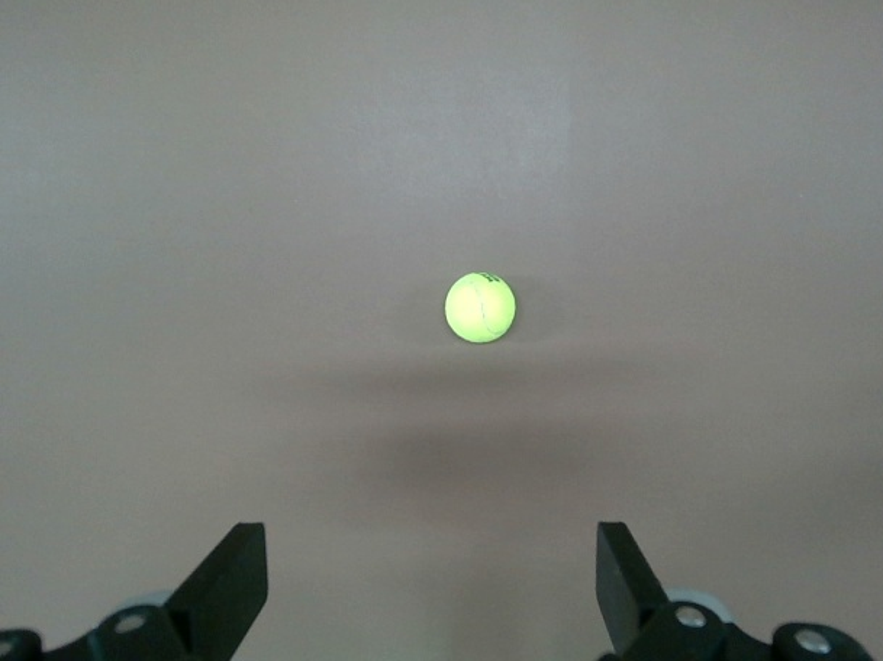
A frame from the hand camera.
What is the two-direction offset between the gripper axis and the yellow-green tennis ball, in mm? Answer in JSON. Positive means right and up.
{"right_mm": 22, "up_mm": 50}
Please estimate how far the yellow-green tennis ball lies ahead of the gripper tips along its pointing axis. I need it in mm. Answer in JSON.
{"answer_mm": 350}
